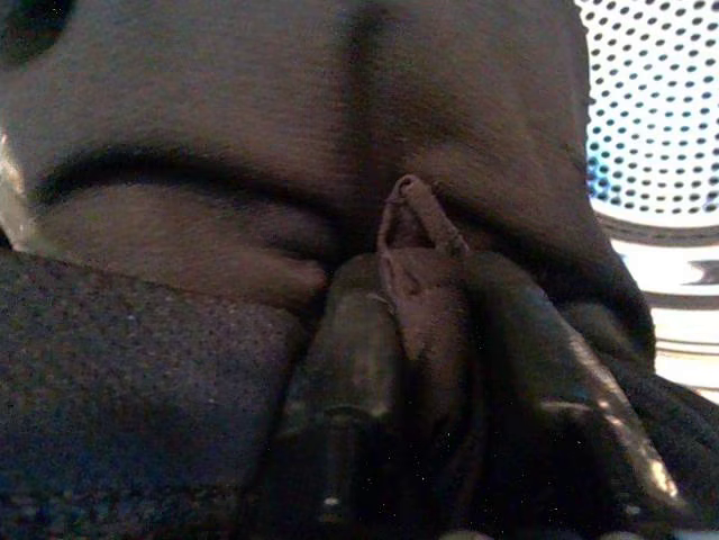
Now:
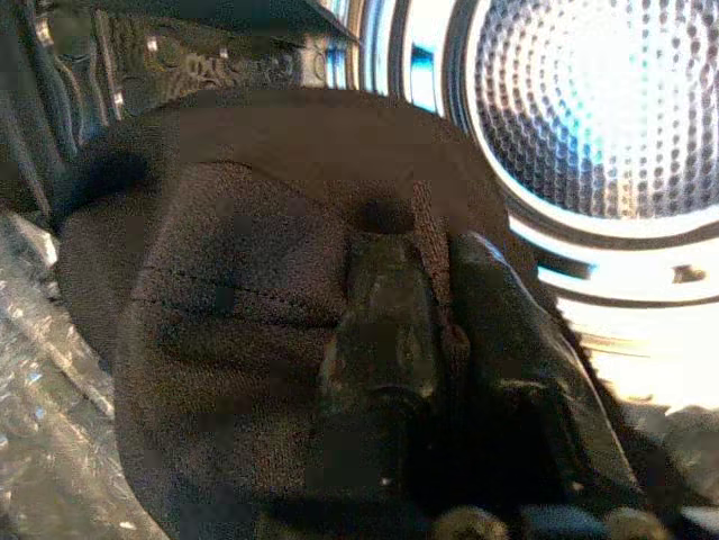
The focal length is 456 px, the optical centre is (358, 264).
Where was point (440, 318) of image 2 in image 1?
on the gripper
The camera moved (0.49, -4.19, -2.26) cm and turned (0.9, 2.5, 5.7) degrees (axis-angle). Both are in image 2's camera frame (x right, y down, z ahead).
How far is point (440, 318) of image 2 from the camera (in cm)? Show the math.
Match in image 1: it moves with the camera, so can't triangulate
Estimated depth: about 6.6 cm
